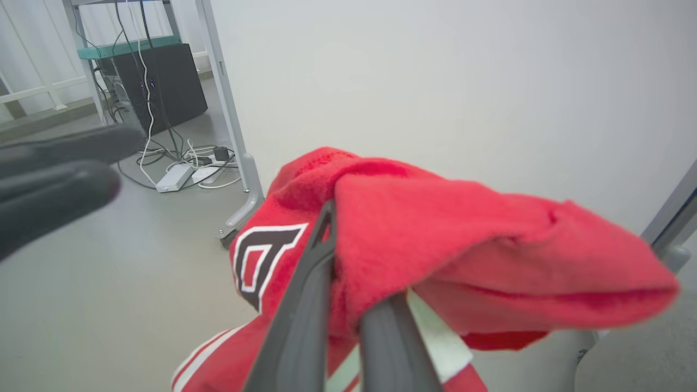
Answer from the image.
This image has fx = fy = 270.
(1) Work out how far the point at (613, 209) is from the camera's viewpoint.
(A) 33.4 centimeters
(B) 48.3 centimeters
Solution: (B)
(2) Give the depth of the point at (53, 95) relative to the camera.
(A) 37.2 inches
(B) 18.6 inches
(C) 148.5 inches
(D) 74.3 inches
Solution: (D)
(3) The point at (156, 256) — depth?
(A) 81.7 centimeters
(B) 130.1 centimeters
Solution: (A)
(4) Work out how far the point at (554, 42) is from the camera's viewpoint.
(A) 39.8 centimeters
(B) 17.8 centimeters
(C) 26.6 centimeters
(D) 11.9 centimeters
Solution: (A)
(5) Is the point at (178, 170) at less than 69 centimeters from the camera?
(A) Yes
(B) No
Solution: (B)
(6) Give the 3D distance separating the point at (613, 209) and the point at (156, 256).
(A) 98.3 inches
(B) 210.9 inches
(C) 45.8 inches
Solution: (C)
